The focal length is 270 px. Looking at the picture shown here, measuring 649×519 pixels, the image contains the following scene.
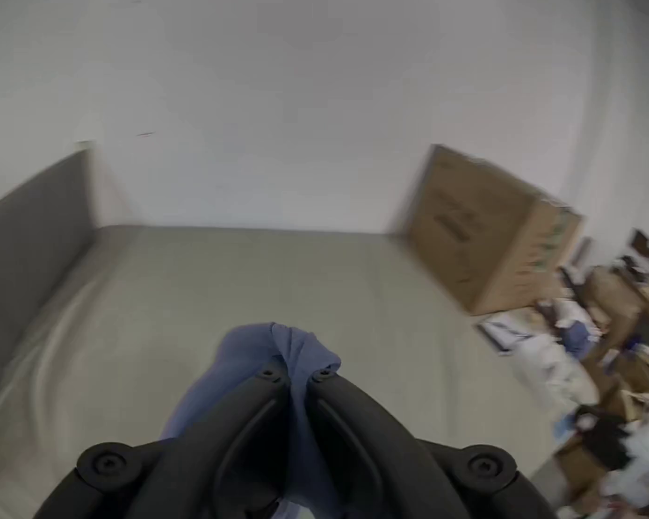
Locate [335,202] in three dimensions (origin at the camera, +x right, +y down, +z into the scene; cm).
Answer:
(5.3, -25.3, 116.6)

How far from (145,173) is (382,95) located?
1016mm

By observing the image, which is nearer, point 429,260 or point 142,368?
point 142,368

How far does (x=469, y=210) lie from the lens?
0.94 meters

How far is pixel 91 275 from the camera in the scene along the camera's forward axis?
0.73m

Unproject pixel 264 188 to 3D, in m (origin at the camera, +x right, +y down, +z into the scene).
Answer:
(-0.242, -0.292, 1.038)

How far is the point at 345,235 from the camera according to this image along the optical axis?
132.0cm

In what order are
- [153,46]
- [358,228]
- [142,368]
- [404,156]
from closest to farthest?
[142,368]
[153,46]
[404,156]
[358,228]

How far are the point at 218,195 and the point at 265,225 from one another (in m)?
0.24

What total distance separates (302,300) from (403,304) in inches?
14.40

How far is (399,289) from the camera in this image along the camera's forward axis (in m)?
1.01

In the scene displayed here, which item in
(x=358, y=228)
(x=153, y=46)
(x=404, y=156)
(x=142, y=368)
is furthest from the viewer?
(x=358, y=228)

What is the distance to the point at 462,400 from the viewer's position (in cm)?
60.4

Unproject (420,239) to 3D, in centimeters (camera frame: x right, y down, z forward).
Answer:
(47.1, -9.3, 124.9)

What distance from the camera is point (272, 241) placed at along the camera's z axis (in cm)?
115.3

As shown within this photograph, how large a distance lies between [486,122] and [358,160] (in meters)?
0.78

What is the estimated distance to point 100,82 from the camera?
59.3 centimetres

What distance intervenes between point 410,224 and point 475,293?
0.54 m

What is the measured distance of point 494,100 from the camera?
41.73 inches

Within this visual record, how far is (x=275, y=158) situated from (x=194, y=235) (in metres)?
0.49

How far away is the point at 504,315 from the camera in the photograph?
94.0 centimetres

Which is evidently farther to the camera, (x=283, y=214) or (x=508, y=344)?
(x=283, y=214)

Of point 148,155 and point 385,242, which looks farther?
point 385,242
